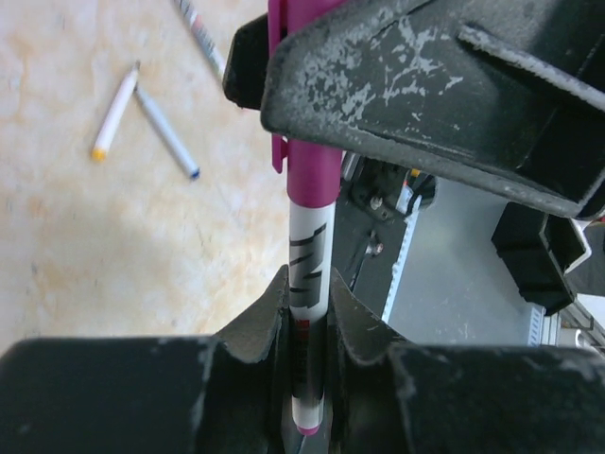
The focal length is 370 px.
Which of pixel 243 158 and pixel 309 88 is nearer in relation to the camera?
pixel 309 88

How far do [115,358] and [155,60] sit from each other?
0.332 m

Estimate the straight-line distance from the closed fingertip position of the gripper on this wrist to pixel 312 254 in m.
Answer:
0.066

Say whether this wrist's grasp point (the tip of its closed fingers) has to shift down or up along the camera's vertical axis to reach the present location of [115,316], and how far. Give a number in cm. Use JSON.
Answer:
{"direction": "down", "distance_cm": 4.5}

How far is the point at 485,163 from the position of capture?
0.078 m

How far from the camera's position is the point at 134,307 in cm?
27.3

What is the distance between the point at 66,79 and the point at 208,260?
17.0cm

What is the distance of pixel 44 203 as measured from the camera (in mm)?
248

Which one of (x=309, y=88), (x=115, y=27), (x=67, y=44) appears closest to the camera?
(x=309, y=88)

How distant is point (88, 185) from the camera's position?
0.265m

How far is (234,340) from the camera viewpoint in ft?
0.252

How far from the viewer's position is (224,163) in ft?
1.097

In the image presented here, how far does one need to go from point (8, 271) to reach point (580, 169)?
0.295 metres

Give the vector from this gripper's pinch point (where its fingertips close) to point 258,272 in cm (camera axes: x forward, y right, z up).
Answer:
(19.1, -4.6, -2.2)

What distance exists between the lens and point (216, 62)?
334 mm

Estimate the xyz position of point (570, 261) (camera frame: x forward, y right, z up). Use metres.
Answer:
(0.640, 0.461, -0.059)

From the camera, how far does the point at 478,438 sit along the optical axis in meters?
0.029

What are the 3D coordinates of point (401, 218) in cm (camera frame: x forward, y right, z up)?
(46.4, 11.8, 1.1)

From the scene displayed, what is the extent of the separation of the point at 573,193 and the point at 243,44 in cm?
11.6

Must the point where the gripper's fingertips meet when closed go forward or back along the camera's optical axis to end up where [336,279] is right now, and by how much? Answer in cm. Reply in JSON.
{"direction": "back", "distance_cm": 2.0}

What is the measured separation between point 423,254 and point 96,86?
404mm

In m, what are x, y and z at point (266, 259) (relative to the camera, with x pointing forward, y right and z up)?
(0.347, -0.039, -0.030)

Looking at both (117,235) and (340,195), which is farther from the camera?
(340,195)

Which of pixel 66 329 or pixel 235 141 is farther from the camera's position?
pixel 235 141

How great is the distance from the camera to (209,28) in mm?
342

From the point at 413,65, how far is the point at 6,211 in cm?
27.5

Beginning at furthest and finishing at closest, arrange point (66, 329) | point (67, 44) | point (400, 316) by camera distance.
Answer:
point (400, 316) → point (67, 44) → point (66, 329)
